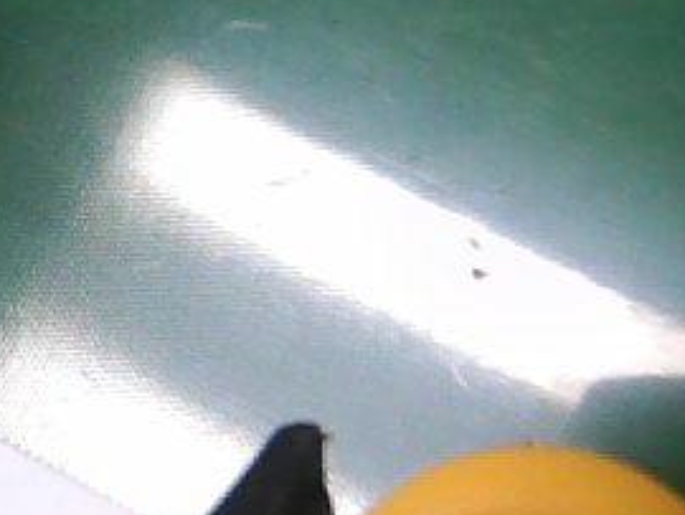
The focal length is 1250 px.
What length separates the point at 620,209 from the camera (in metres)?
0.195

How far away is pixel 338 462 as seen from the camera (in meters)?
0.203

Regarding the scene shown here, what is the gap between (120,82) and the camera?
0.221m

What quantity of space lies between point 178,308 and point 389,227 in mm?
38

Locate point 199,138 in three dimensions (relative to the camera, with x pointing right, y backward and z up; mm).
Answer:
(-24, -216, 20)

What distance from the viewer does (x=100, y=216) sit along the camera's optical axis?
219 millimetres

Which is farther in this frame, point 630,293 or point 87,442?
point 87,442

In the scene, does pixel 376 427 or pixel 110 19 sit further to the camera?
pixel 110 19

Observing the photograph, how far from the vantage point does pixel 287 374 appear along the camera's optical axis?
0.678ft

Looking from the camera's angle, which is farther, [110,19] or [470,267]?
[110,19]

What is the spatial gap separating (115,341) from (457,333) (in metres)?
0.058

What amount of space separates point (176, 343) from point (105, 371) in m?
0.013

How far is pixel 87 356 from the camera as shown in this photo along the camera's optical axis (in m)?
0.216

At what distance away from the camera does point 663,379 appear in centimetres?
19.0

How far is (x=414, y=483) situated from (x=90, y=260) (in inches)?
5.05

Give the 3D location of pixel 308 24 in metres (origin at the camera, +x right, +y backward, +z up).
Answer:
(-0.006, -0.213, 0.040)

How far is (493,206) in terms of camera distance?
20.1cm

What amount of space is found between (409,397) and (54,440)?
0.060 metres

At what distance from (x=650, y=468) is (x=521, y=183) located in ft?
0.160

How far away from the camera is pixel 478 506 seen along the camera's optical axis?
0.311ft

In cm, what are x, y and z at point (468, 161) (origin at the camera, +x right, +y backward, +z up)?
(2.0, -20.3, 1.6)
